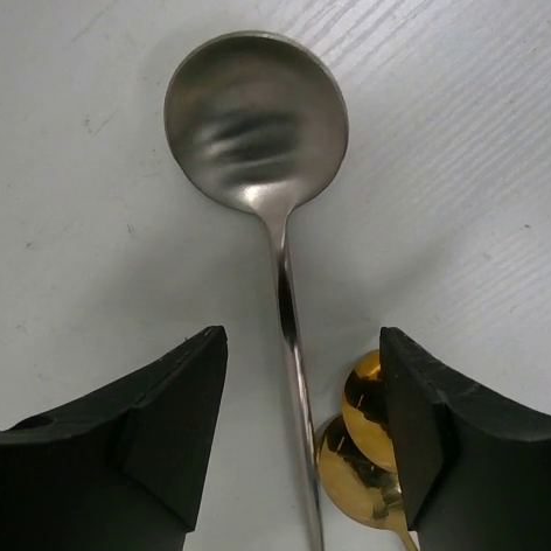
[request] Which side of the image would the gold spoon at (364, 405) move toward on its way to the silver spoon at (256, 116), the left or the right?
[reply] Left
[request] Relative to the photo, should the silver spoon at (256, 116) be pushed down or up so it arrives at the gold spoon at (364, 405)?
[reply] Down
